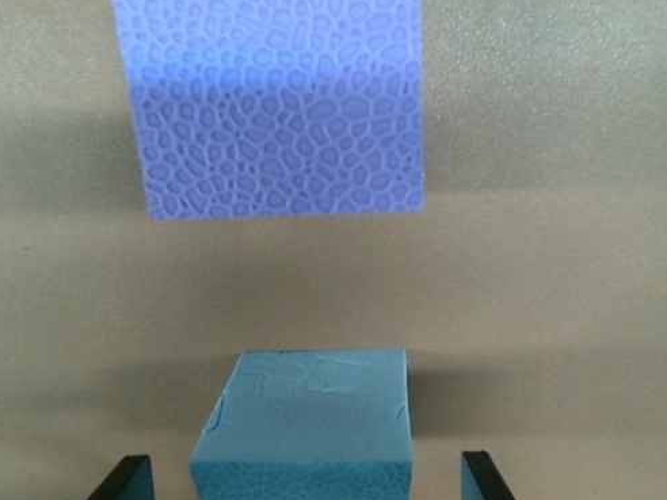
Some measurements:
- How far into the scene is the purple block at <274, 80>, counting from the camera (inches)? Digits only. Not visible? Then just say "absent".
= 3.9
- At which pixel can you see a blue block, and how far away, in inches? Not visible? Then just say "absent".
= <308, 480>, 5.0 inches
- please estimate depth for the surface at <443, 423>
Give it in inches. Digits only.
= 7.4
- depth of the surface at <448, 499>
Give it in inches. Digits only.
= 7.8
